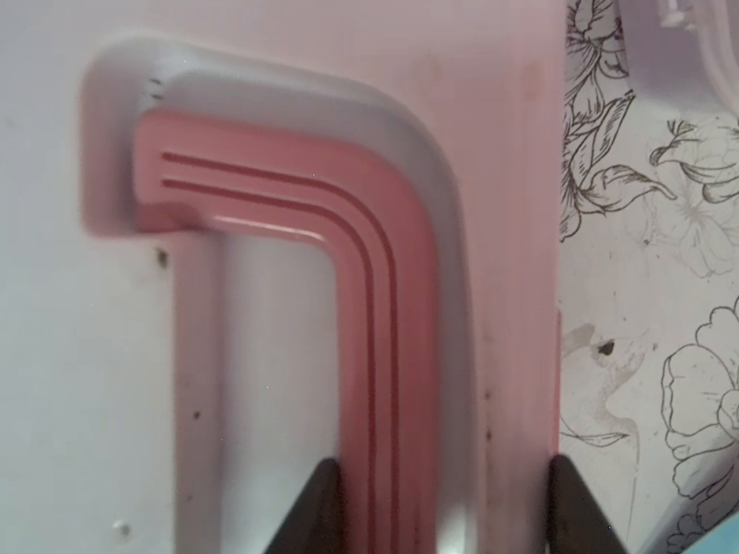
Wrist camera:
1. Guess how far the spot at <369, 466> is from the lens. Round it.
I'd estimate 0.09 meters.
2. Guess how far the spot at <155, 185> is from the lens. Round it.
I'd estimate 0.08 meters.
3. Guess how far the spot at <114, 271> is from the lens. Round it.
I'd estimate 0.09 meters.
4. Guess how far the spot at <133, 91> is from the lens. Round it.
I'd estimate 0.08 meters.
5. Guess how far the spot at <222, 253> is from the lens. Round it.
I'd estimate 0.09 meters.
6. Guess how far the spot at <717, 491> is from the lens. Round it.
I'd estimate 0.22 meters.
